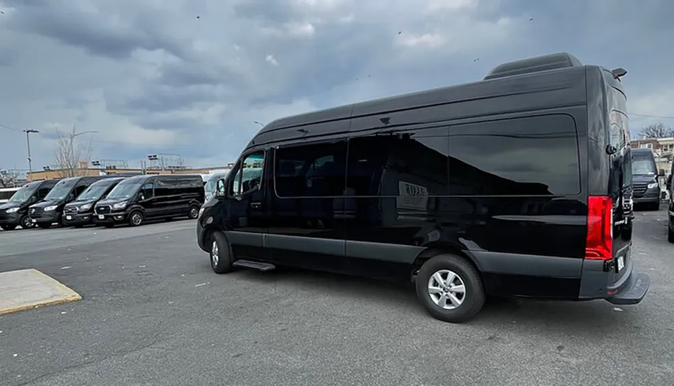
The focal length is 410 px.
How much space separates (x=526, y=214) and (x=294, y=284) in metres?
3.51

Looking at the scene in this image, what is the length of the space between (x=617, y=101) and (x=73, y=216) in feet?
63.3

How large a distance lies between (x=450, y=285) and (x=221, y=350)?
2413mm

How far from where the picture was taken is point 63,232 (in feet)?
53.7

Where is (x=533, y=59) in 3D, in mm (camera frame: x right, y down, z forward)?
(2312, -1570, 4801)

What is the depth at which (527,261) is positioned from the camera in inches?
155

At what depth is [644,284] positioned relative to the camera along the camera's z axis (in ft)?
13.6

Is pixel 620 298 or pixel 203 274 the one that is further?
pixel 203 274

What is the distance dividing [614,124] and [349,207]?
2.92m

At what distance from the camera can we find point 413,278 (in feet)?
15.9

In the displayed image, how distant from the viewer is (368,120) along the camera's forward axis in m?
5.13

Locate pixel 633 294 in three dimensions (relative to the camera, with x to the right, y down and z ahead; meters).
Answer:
(2.79, 0.96, 3.83)

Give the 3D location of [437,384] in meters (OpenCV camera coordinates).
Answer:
(0.76, 1.45, 3.09)

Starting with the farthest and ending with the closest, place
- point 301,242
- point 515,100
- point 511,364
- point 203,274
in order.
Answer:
1. point 203,274
2. point 301,242
3. point 515,100
4. point 511,364

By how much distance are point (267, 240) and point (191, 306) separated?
4.95 ft

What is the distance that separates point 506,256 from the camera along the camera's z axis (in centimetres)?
404

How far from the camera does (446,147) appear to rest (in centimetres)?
441

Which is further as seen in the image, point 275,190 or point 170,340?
point 275,190

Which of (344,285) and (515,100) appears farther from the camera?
(344,285)

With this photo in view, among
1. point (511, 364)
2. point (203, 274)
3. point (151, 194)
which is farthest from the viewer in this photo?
point (151, 194)

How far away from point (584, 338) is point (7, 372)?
5191 millimetres

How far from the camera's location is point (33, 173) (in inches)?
2313

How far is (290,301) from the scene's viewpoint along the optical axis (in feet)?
17.3
